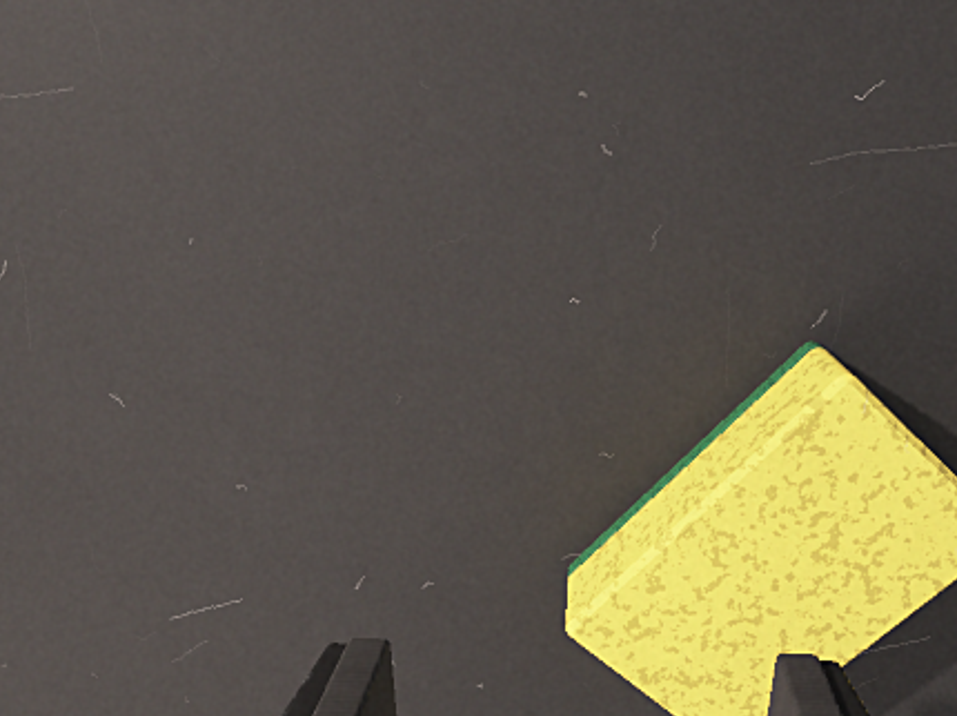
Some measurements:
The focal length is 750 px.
Does the direction the gripper faces take it within 1.1 centimetres of the spot at pixel (633, 483)? Answer: nope
How far apart are the jaw tips and the sponge? Answer in centimetres. Spell it out. Answer: ten centimetres
Where is the spot at pixel (735, 130) left-right relative to the gripper fingers, and how far? Answer in centimetres. Spell it out. Answer: right by four centimetres
